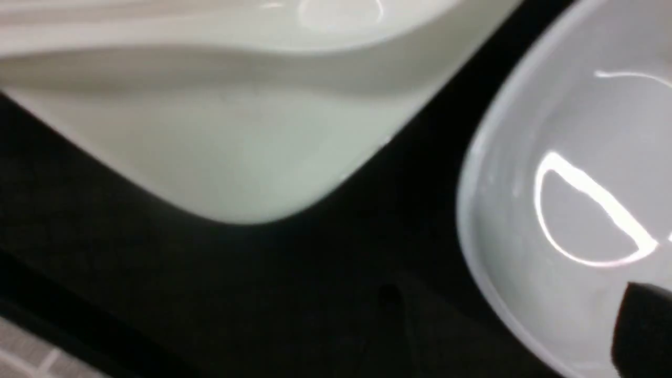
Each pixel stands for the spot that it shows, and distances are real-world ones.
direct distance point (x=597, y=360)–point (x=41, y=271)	20 centimeters.
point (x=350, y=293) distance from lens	17 centimeters.
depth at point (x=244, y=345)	17 centimeters.
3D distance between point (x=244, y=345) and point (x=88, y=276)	6 centimeters.
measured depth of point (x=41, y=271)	15 centimeters.
